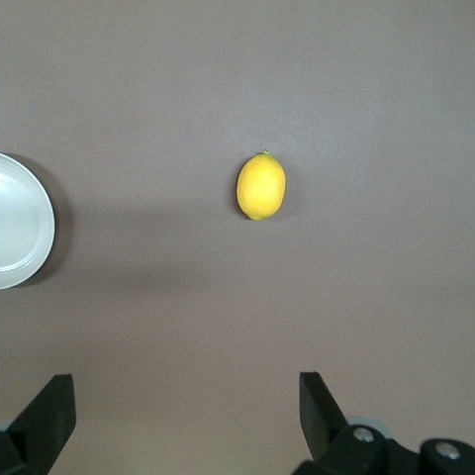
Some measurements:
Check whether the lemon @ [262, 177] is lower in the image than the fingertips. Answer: no
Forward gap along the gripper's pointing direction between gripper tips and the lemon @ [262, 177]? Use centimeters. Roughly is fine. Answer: 34
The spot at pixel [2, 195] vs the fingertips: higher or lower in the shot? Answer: higher
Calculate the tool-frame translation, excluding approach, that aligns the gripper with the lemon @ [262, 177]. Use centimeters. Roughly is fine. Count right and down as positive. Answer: (8, -10)
